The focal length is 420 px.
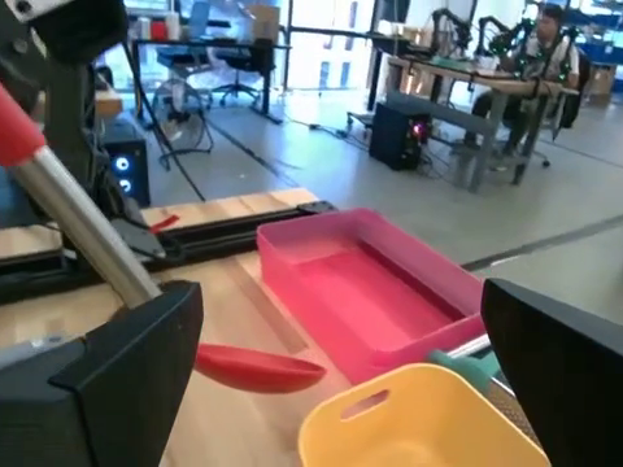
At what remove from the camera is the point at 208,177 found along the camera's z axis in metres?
3.135

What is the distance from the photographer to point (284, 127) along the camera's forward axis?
452.8 cm

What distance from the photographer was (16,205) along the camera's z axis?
222.1cm

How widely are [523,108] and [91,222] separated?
3794 mm

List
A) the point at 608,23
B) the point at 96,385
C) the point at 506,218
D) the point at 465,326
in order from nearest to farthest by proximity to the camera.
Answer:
the point at 96,385
the point at 465,326
the point at 506,218
the point at 608,23

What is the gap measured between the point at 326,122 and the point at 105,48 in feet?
15.191

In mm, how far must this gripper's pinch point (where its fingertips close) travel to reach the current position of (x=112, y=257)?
86

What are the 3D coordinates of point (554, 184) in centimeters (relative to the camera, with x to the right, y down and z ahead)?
(210.1, -42.0, 362.9)

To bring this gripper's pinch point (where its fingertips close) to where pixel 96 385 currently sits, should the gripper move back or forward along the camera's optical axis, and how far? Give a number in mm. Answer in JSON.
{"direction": "back", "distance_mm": 48}

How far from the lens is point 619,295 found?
86.86 inches

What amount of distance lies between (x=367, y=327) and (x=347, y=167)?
3167 millimetres

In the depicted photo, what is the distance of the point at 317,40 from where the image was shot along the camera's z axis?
191.86 inches

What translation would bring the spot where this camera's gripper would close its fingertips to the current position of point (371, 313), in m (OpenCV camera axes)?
(0.062, 0.078, 0.403)

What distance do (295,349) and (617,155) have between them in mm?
5017

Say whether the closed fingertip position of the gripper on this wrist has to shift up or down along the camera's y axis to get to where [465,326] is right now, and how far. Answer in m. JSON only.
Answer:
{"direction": "down", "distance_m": 0.073}

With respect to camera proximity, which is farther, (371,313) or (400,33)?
(400,33)

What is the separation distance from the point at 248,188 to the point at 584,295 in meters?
2.148

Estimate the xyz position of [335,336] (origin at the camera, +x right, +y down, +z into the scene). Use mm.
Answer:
(24, 102, 422)

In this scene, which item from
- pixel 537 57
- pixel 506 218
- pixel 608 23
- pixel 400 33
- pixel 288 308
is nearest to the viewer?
pixel 288 308

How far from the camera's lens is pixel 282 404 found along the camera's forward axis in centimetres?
38.7

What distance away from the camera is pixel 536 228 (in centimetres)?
282.7

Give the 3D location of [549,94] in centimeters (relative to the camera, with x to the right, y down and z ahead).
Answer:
(185.3, -108.6, 326.1)

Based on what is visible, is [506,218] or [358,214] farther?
[506,218]

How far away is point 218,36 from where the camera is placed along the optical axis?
4333mm

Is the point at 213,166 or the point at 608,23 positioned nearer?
the point at 213,166

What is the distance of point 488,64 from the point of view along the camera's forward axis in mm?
3521

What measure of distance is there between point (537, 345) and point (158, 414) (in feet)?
0.254
